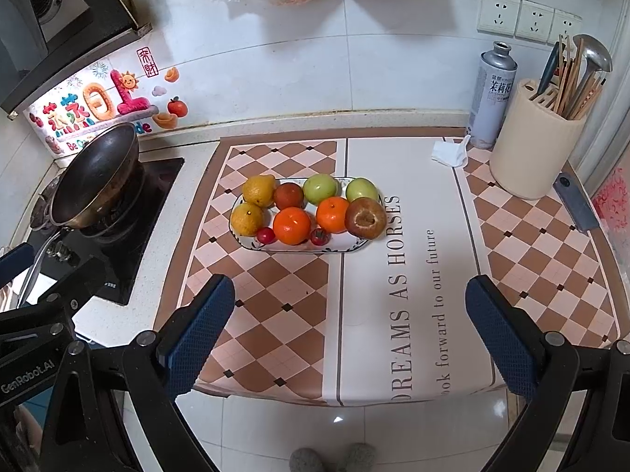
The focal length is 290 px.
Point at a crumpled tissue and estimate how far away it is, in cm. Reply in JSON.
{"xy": [450, 154], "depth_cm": 59.9}
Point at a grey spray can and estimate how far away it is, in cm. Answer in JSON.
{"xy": [493, 96], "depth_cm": 51.3}
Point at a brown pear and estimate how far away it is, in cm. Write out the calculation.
Position in the image: (365, 218)
Edge pixels: (346, 211), (386, 225)
Size in the image = sqrt((386 - 346)**2 + (225 - 211)**2) = 42 px
Real size ~ 6.3 cm
Distance = focal length * real size / size in the image = 290 * 6.3 / 42 = 43.5 cm
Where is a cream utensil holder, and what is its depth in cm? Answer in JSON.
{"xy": [533, 149], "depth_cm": 43.9}
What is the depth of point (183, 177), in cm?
63.1
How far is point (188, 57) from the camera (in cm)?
52.2
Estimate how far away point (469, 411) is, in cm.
84.7
